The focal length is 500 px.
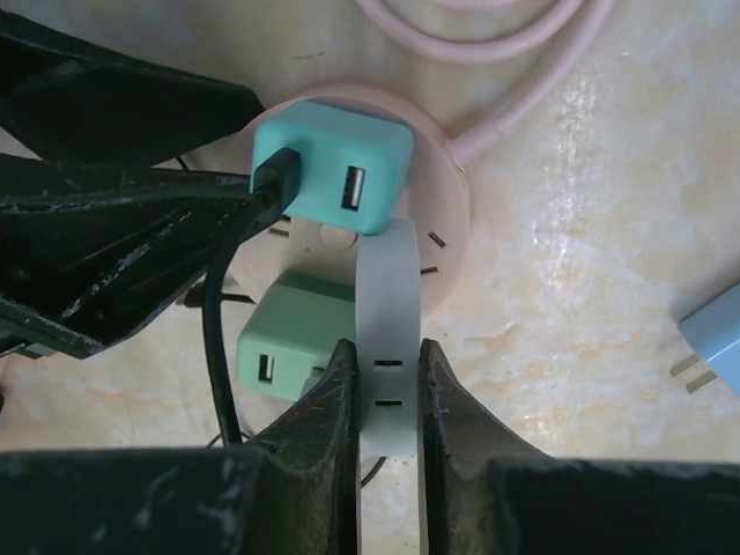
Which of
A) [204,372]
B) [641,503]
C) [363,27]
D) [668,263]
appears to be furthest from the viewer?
[204,372]

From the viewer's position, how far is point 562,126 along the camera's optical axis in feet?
0.623

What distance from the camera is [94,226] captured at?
0.146 meters

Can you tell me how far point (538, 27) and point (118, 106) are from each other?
0.150 metres

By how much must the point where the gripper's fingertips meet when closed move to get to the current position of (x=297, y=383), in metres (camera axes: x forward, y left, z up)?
(0.035, 0.034, -0.017)

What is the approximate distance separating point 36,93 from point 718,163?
0.244 meters

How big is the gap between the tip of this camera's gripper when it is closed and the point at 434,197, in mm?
67

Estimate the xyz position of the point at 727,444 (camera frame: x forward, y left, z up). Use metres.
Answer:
(0.246, -0.189, -0.088)

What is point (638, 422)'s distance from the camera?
0.248 m

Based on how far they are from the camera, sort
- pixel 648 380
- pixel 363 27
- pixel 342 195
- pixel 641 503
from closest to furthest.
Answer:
pixel 641 503 → pixel 342 195 → pixel 363 27 → pixel 648 380

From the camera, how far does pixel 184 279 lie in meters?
0.171

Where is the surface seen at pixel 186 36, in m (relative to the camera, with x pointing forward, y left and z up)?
(0.198, 0.070, 0.093)

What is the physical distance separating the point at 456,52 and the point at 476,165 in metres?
0.044

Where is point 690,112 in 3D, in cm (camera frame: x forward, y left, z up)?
(18.0, -12.2, 6.3)

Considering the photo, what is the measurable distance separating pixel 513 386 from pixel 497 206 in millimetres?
97

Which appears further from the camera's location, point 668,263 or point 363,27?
point 668,263

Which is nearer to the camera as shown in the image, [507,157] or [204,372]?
[507,157]

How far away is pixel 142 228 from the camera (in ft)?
0.507

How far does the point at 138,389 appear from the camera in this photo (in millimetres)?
290

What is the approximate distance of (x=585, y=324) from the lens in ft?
0.746

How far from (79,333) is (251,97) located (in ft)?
0.336

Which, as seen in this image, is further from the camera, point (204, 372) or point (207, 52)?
point (204, 372)

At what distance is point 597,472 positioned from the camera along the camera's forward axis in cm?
3.3

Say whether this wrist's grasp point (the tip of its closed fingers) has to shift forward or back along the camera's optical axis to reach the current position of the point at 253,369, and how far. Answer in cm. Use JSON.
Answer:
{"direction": "forward", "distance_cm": 3.4}

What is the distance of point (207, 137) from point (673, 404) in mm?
251

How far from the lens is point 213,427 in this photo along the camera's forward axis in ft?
0.968

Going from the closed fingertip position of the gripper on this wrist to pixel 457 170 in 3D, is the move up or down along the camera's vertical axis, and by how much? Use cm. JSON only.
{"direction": "up", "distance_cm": 6.1}
